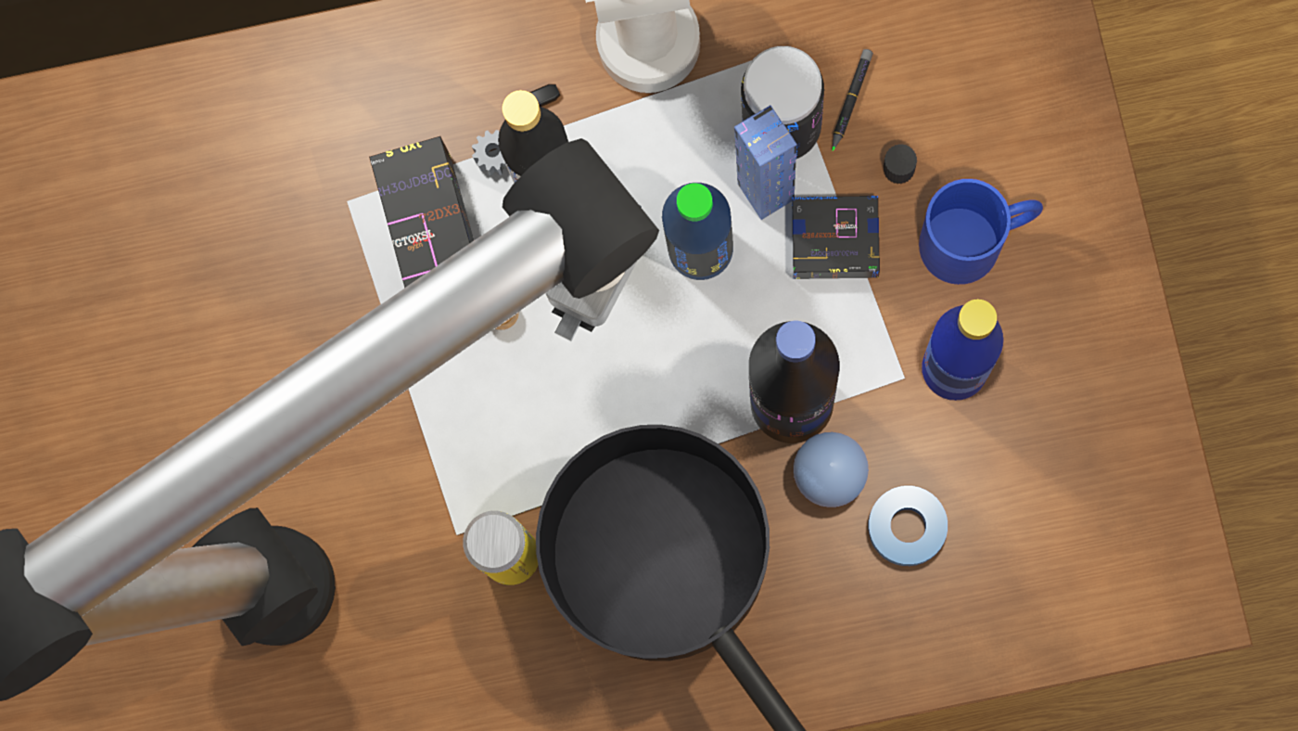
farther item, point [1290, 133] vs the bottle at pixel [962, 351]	Point [1290, 133]
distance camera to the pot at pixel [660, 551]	7 ft
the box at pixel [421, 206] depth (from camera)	7 ft
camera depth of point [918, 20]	7 ft
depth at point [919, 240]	7 ft
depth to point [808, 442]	7 ft
